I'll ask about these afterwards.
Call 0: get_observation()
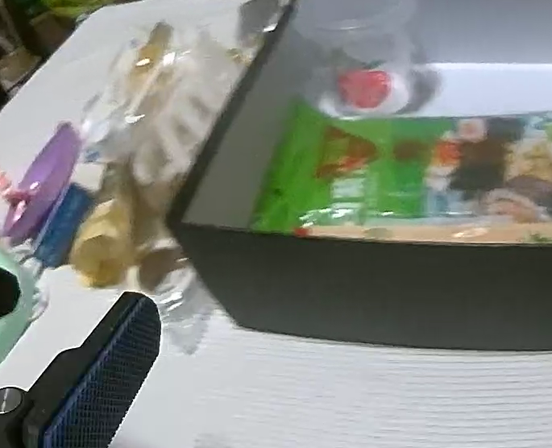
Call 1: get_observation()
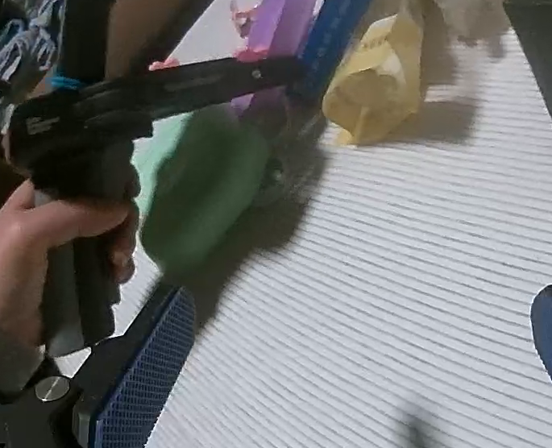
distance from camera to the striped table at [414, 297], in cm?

23.5

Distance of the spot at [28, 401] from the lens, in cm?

8.5

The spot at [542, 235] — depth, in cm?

20.3

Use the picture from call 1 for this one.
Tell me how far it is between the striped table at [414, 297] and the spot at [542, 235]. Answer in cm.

6.8

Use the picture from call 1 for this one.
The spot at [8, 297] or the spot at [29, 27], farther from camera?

spot at [29, 27]

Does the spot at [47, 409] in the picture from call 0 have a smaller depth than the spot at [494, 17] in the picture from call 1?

Yep

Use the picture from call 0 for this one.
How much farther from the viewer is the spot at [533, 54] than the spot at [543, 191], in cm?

9.6

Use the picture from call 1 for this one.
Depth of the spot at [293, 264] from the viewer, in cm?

29.9

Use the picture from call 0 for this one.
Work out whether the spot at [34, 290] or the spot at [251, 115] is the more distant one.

spot at [34, 290]

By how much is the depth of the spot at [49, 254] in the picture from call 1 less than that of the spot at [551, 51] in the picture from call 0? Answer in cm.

20.8

